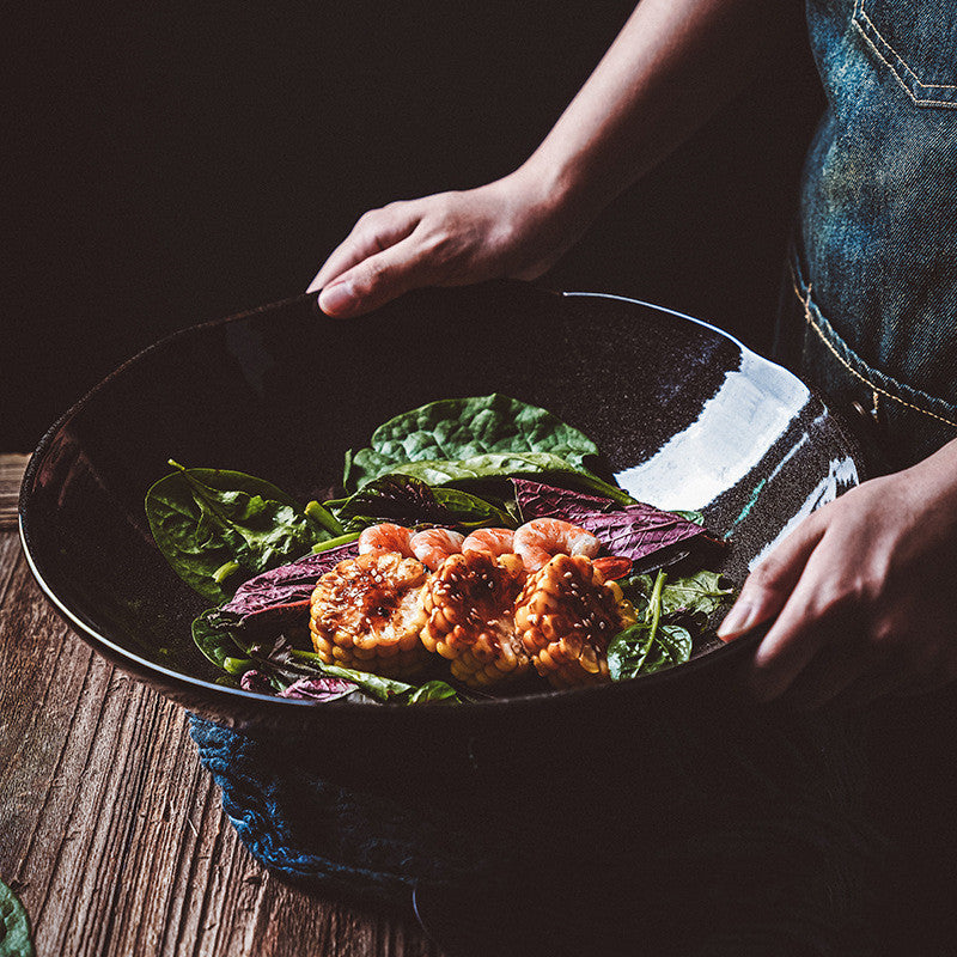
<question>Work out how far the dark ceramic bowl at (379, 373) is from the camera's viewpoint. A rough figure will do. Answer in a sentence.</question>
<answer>It's 69 cm away.</answer>
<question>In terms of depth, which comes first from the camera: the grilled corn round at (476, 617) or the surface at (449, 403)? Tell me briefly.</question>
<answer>The grilled corn round at (476, 617), I think.</answer>
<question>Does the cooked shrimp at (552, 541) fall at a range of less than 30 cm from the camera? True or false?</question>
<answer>false</answer>
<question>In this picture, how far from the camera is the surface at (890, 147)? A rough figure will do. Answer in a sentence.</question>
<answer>That's 64 cm.</answer>
